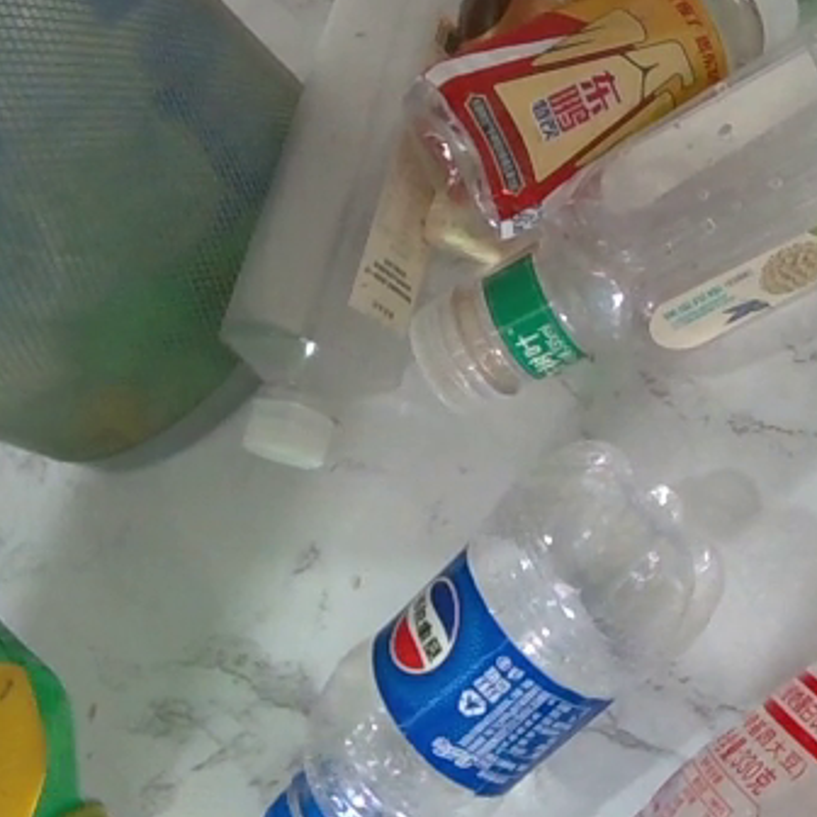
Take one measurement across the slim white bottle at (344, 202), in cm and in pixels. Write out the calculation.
Real span ≈ 5.8 cm
Opposite edges: (276, 182), (421, 226)
Span in pixels = √((421 - 276)² + (226 - 182)²) = 152 px
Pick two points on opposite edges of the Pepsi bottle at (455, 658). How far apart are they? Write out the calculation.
Real span ≈ 5.4 cm
Opposite edges: (409, 603), (540, 759)
Span in pixels = √((540 - 409)² + (759 - 603)²) = 204 px
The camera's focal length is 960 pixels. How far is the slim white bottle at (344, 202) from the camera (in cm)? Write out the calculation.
Distance from the camera = focal length · real span / span in pixels = 960 · 5.8 / 152 = 36.6 cm
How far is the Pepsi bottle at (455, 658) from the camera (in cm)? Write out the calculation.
Distance from the camera = focal length · real span / span in pixels = 960 · 5.4 / 204 = 25.4 cm
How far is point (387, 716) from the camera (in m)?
0.253
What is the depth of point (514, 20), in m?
0.340
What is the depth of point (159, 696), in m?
0.369
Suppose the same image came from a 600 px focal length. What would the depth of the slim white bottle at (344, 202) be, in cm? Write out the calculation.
Distance from the camera = focal length · real span / span in pixels = 600 · 5.8 / 152 = 22.9 cm
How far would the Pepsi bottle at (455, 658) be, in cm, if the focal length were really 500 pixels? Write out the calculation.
Distance from the camera = focal length · real span / span in pixels = 500 · 5.4 / 204 = 13.2 cm
